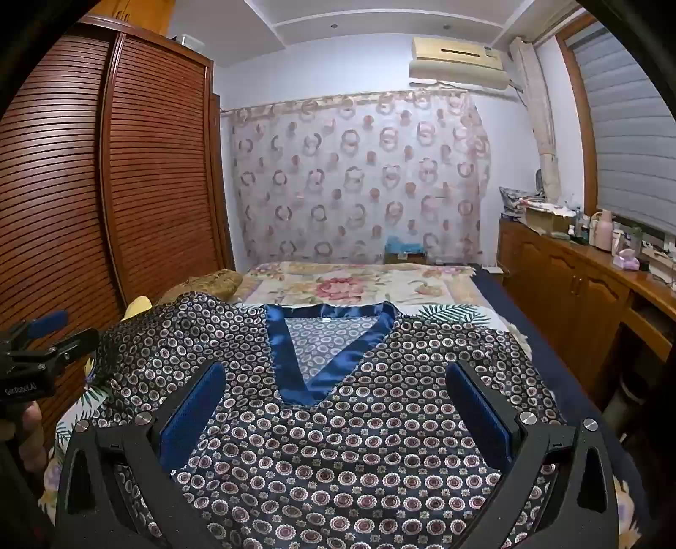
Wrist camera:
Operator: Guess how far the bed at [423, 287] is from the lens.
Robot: Seen from the camera, the bed at [423, 287] lies at a depth of 4.1 feet.
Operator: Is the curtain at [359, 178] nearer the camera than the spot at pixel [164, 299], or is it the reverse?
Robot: Measured from the camera, the closer of the curtain at [359, 178] and the spot at pixel [164, 299] is the spot at pixel [164, 299].
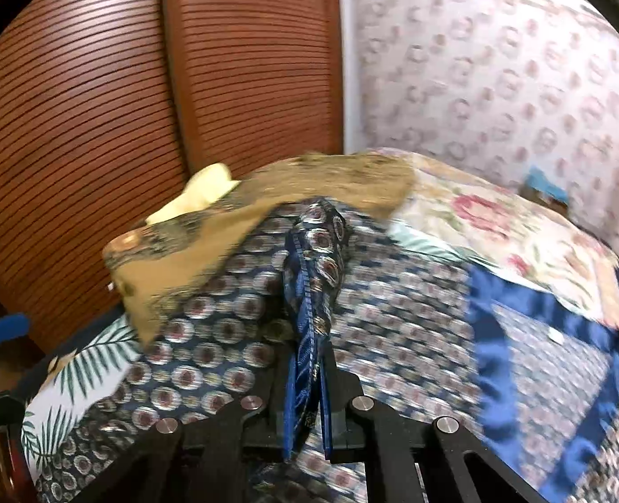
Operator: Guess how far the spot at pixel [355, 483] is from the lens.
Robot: Seen from the camera, the spot at pixel [355, 483] lies at a depth of 0.3 feet.
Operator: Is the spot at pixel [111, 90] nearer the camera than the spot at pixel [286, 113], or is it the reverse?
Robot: Measured from the camera, the closer of the spot at pixel [111, 90] and the spot at pixel [286, 113] is the spot at pixel [111, 90].
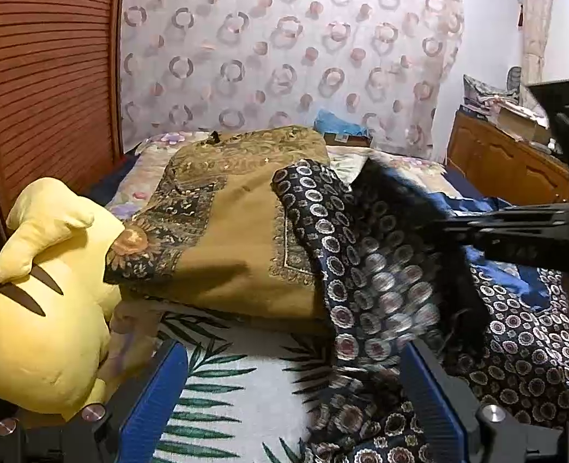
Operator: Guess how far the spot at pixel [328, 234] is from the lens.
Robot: Seen from the camera, the spot at pixel [328, 234] lies at a depth of 0.8 feet.
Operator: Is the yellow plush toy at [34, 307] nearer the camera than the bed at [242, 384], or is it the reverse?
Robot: Measured from the camera, the closer of the yellow plush toy at [34, 307] and the bed at [242, 384] is the bed.
